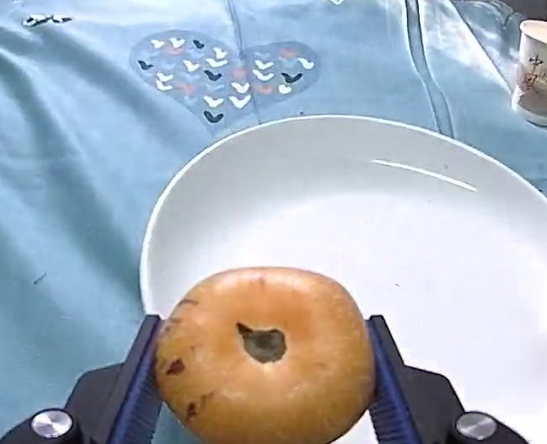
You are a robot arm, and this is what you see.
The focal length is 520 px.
Q1. What is the distance between the camera and point (540, 346), in mm? A rough figure will do. Format: JSON
A1. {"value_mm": 252}

Q2. Estimate the camera's range to point (153, 440). Measure in mm. A rough figure will do. Format: JSON
A2. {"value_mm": 207}

Q3. How far does the camera sit from the white oval plate located at (398, 233), in mm? A rough figure will do. Format: JSON
A3. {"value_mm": 309}

